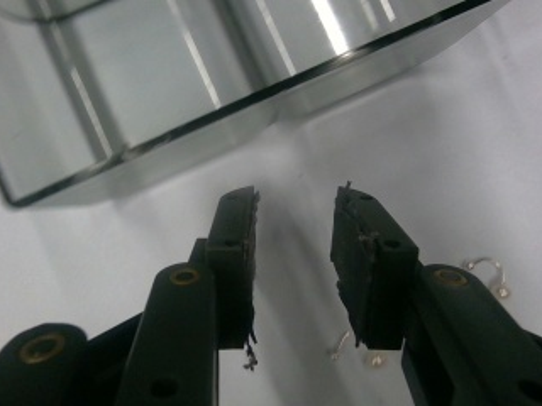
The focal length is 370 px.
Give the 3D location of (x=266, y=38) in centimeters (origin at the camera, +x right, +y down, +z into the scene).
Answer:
(-0.1, -5.4, 12.0)

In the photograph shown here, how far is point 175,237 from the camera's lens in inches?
4.65

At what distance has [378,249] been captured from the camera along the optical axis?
0.239ft

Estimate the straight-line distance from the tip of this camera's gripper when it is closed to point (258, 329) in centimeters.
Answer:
3.6

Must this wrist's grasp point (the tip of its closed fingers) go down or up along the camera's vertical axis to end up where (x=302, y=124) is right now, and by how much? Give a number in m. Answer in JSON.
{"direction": "up", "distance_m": 0.032}

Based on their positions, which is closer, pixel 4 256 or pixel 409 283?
pixel 409 283

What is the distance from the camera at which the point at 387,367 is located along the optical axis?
122 millimetres

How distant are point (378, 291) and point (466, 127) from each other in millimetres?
80

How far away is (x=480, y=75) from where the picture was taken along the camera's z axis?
125 mm

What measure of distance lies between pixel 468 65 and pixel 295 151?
6.5 centimetres

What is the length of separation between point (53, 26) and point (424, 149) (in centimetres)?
12.8

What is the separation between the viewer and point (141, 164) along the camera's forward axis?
88 millimetres

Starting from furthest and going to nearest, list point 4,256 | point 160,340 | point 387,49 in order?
1. point 4,256
2. point 387,49
3. point 160,340

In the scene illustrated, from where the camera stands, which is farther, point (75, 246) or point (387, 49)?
point (75, 246)

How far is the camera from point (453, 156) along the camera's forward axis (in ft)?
0.407

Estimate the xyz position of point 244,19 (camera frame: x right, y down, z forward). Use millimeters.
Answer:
(-9, -60, 119)

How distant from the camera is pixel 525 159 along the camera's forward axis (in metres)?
0.126

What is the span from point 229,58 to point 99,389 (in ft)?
0.326

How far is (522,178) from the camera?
0.126m

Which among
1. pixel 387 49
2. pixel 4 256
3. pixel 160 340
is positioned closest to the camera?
pixel 160 340

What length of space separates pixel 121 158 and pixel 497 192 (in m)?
0.118

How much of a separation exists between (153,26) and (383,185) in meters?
0.091

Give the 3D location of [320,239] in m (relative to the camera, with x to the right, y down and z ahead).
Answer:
(0.016, 0.012, 0.121)

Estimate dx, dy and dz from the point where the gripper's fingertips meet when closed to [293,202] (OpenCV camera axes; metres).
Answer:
(0.002, -0.007, 0.008)

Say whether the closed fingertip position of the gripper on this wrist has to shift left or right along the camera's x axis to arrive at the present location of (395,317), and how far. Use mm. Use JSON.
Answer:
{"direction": "right", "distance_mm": 20}

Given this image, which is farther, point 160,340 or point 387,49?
point 387,49

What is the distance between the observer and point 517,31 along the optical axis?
0.126 m
